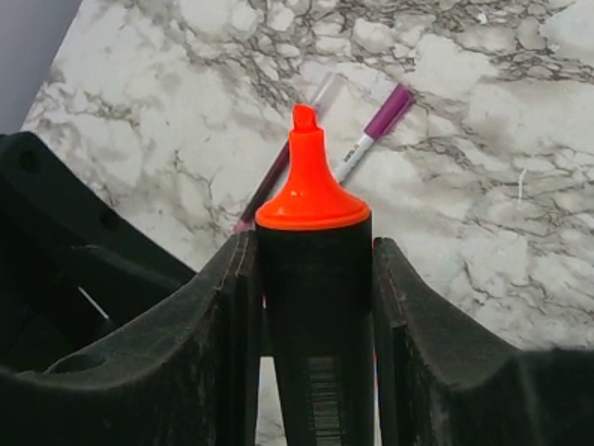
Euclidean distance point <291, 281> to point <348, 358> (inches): 1.0
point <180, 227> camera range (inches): 19.6
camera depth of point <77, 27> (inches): 25.5
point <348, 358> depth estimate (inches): 5.9
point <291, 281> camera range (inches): 5.5
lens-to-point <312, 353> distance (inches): 5.8
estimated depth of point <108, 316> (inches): 8.8
